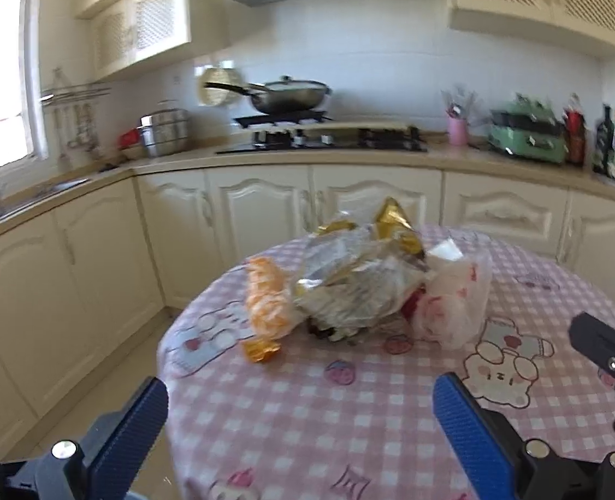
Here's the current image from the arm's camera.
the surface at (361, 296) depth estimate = 26.8 centimeters
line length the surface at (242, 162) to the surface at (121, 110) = 126.4 centimeters
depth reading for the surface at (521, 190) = 84.4 centimeters
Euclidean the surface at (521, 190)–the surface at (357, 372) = 87.7 centimeters
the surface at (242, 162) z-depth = 112.2 centimeters
